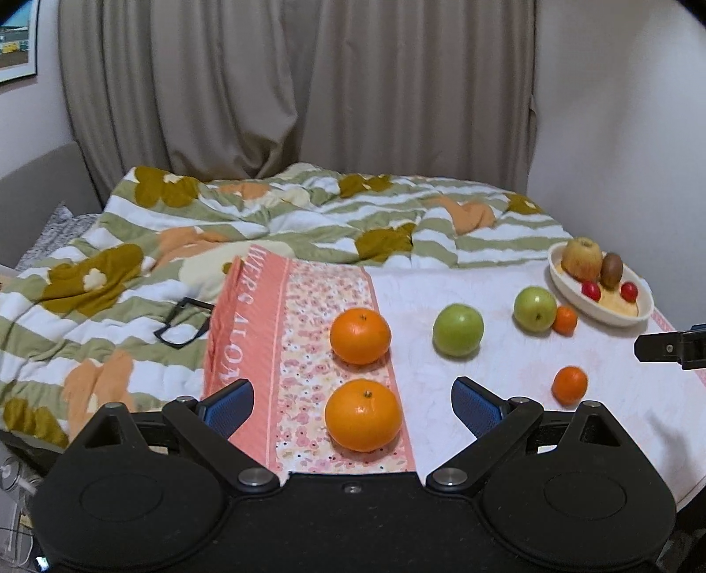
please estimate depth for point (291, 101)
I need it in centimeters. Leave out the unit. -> 110.4
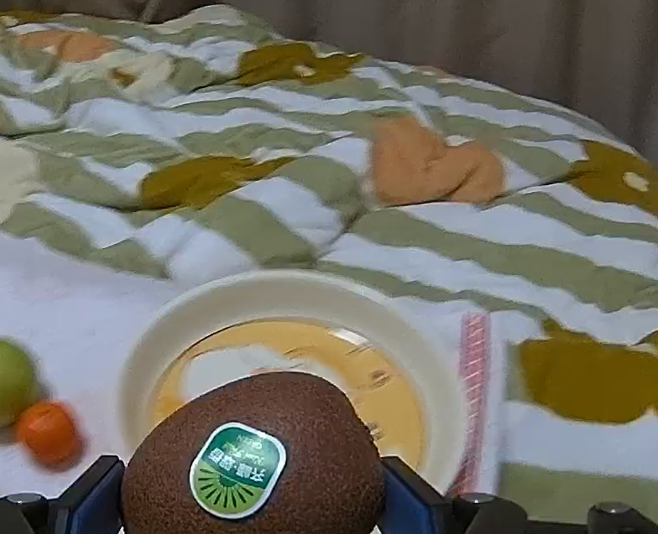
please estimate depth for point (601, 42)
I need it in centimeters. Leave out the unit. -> 128.5
